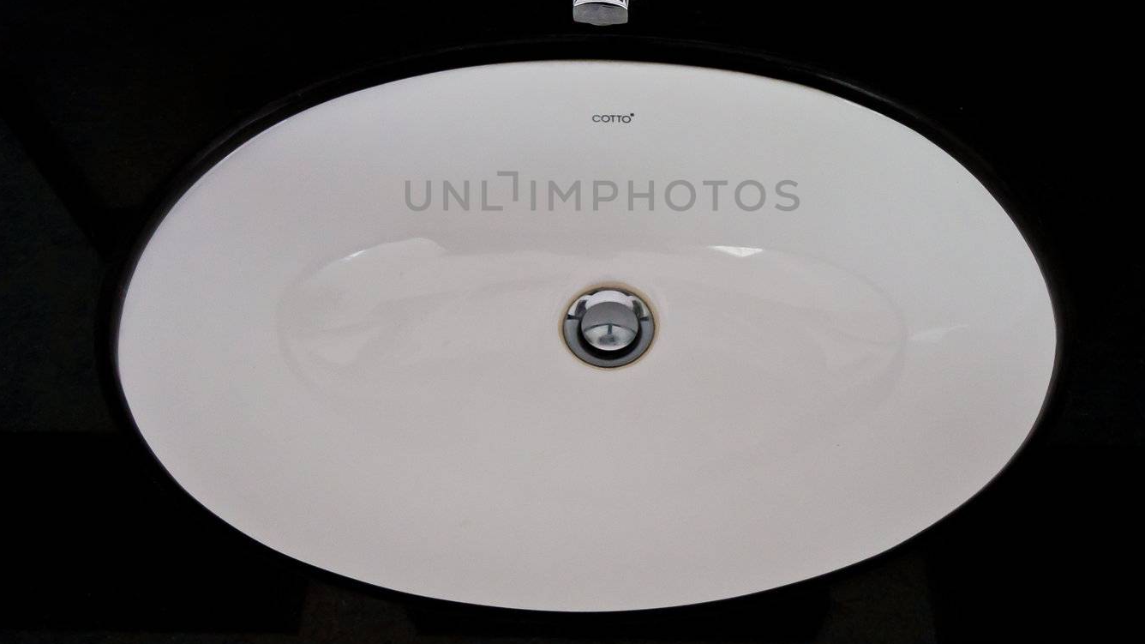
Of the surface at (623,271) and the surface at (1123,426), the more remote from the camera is the surface at (623,271).
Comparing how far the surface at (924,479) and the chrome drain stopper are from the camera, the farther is the chrome drain stopper.
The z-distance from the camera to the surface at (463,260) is 31.9 inches.
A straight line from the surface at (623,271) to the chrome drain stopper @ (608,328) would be 1.9 inches long.
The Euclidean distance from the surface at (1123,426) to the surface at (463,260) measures 16.1 inches.
